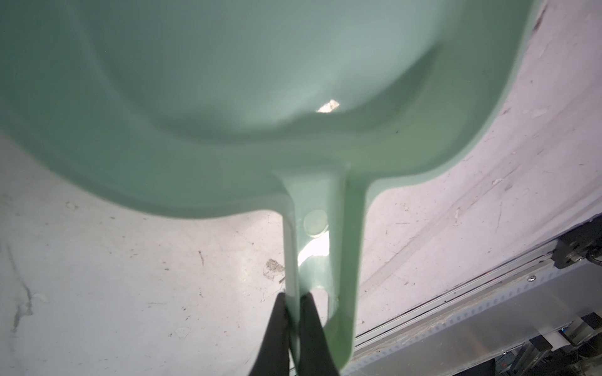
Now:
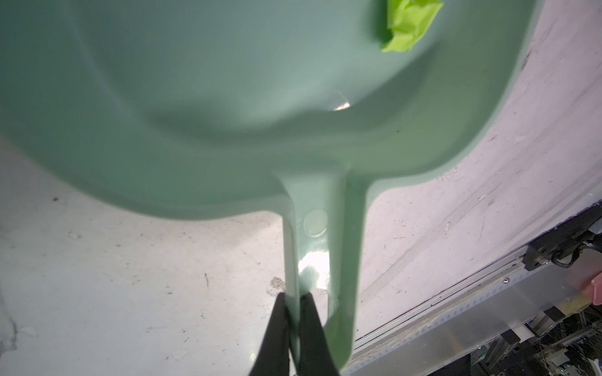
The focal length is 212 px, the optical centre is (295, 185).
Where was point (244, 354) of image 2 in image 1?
[246, 338]
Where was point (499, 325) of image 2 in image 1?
[528, 329]
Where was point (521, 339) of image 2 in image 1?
[554, 347]
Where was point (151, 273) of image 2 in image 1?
[147, 247]
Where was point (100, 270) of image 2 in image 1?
[99, 242]
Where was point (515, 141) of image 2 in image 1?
[534, 115]
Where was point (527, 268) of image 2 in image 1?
[557, 265]
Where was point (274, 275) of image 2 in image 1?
[269, 256]
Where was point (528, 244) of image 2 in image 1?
[557, 239]
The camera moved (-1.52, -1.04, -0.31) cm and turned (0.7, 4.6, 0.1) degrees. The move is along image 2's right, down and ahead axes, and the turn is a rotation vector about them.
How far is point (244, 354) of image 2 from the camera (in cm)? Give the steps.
Match in image 1: (246, 338)
Lens distortion: small, but non-square pixels can throw off triangulation
Depth by eye ≈ 20.6 cm
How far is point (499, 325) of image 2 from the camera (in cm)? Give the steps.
Match in image 1: (528, 329)
Lens distortion: small, but non-square pixels can throw off triangulation
Depth by eye ≈ 49.2 cm
